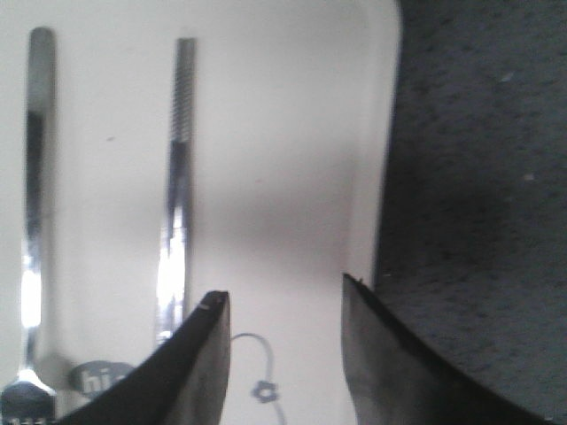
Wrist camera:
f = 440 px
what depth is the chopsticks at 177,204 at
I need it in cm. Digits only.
18.5
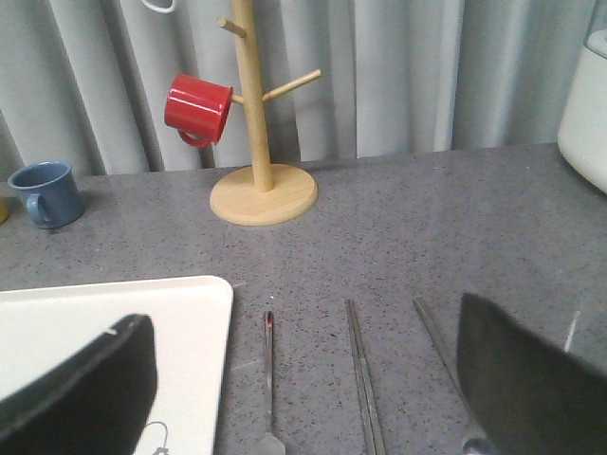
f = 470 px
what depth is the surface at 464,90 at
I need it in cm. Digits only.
70.2
